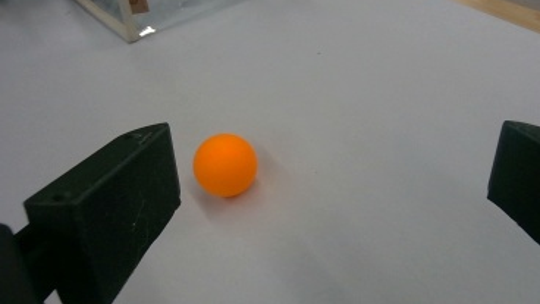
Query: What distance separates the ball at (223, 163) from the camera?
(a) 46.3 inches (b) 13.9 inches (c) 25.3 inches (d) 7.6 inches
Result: (d)
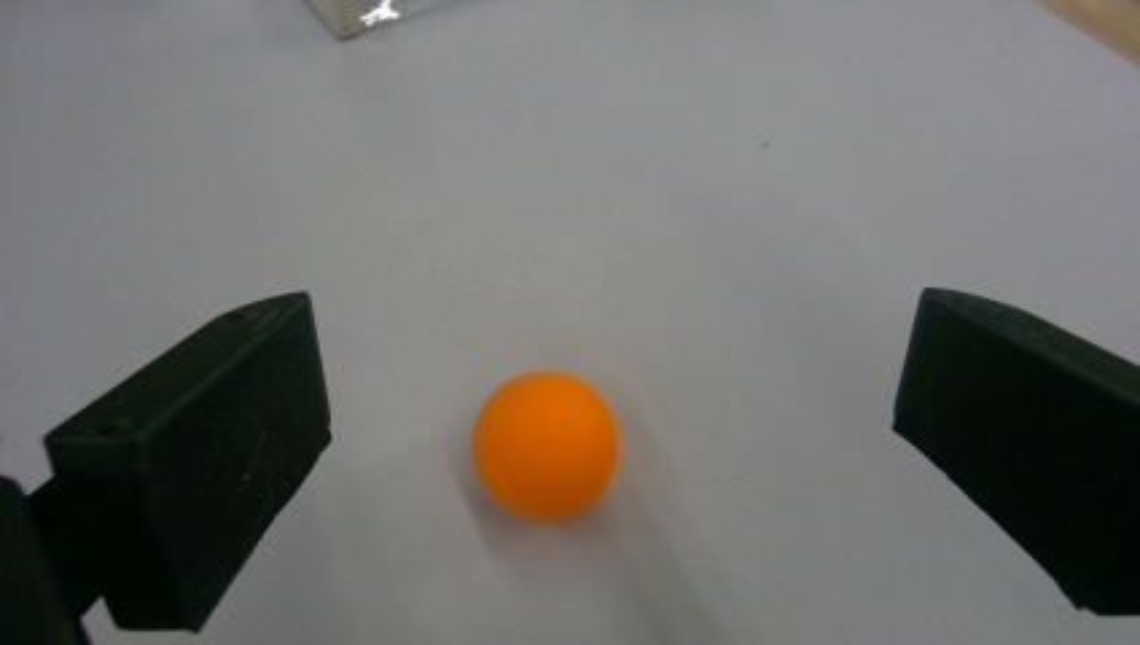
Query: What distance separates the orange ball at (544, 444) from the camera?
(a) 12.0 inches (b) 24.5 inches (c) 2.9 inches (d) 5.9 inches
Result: (d)
